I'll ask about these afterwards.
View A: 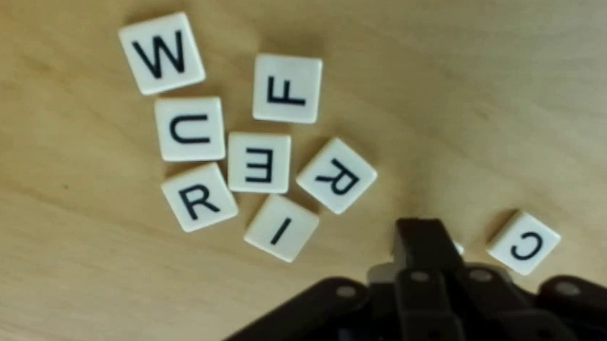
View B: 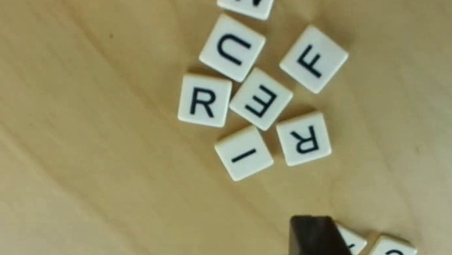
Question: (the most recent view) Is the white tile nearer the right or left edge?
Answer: Right

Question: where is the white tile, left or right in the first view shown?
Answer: Left

